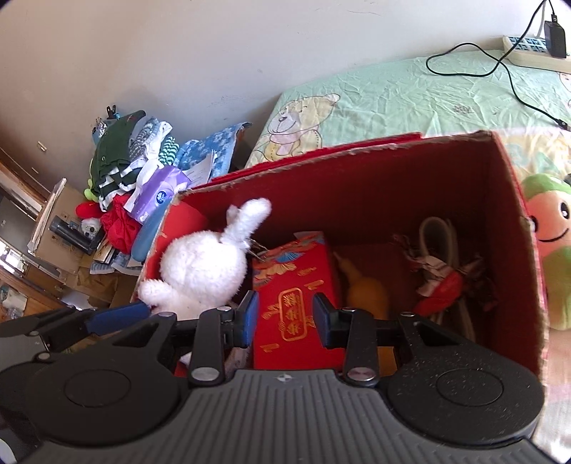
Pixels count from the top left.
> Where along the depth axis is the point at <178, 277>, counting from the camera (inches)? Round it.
8
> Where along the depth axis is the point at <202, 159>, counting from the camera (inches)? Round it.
25
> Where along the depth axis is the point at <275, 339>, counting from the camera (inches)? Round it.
9
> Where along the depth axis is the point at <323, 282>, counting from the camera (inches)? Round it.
9
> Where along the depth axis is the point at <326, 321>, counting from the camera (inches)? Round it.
4
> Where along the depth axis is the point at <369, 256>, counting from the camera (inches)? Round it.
10
